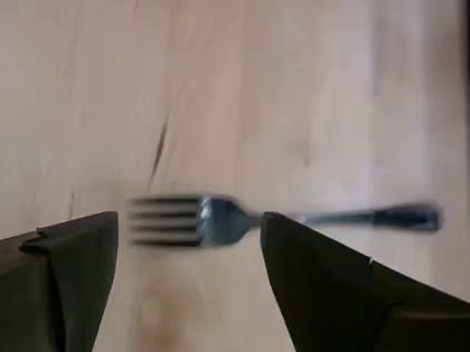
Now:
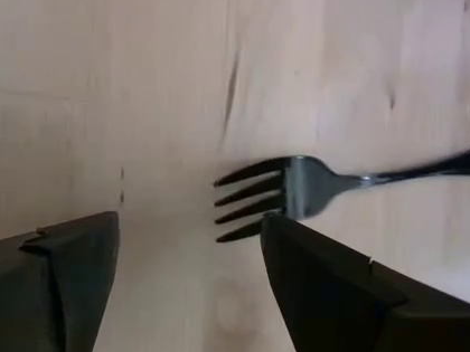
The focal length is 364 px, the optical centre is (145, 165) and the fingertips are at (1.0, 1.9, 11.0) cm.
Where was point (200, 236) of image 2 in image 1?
[130, 250]
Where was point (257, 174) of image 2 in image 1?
[179, 206]
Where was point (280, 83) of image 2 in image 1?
[202, 143]
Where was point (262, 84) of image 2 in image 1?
[186, 143]
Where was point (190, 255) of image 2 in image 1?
[125, 265]
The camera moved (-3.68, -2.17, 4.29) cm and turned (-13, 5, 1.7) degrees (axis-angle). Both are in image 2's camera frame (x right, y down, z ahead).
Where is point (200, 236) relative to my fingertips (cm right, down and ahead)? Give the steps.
Same point in image 1: (130, 250)
Lens distortion: small
Corrected for the turn = (130, 250) rotated by (13, -5, -1.7) degrees = (100, 167)
Disparity in x = 100 - 200 = -100 px
Pixels from centre = 100 - 145 = -45 px
Depth = (focal length · move right - pixels from centre · move ahead) / disparity = (364 · (-3.68) - (-45) · 4.29) / (-100) = (-1339.52 - (-193.05)) / (-100) = -1146.47 / (-100) = 11.5 cm
Right of the camera = (x - centre x) · depth / focal length = (200 - 145) · 11.5 / 364 = 1.7 cm
Down from the camera = (y - centre y) · depth / focal length = (236 - 165) · 11.5 / 364 = 2.2 cm
From the fingertips = (right, down, depth) - fingertips = (1.7, 2.2, 11.5) - (1.0, 1.9, 11.0) = (0.7, 0.3, 0.5) cm
Would closing now pinch that exact spot? yes
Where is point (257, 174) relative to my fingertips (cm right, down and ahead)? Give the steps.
Same point in image 1: (179, 206)
Lens distortion: small
Corrected for the turn = (179, 206) rotated by (13, -5, -1.7) degrees = (147, 122)
Disparity in x = 147 - 257 = -110 px
Pixels from centre = 147 - 145 = 2 px
Depth = (focal length · move right - pixels from centre · move ahead) / disparity = (364 · (-3.68) - 2 · 4.29) / (-110) = (-1339.52 - 8.58) / (-110) = -1348.1 / (-110) = 12.3 cm
Right of the camera = (x - centre x) · depth / focal length = (257 - 145) · 12.3 / 364 = 3.8 cm
Down from the camera = (y - centre y) · depth / focal length = (174 - 165) · 12.3 / 364 = 0.3 cm
From the fingertips = (right, down, depth) - fingertips = (3.8, 0.3, 12.3) - (1.0, 1.9, 11.0) = (2.8, -1.6, 1.3) cm
Would closing now pinch that exact spot? no
